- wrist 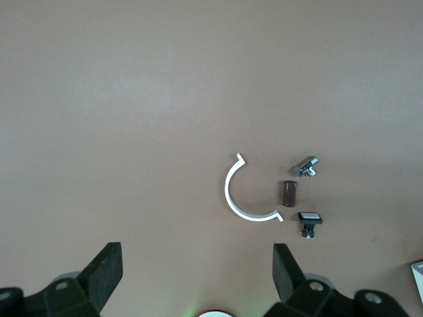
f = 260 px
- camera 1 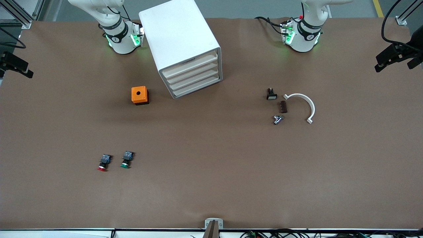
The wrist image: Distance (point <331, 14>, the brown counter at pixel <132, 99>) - 50.1 cm
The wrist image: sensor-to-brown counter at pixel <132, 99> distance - 63.1 cm
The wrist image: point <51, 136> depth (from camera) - 65.9 cm
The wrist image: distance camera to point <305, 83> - 59.9 cm
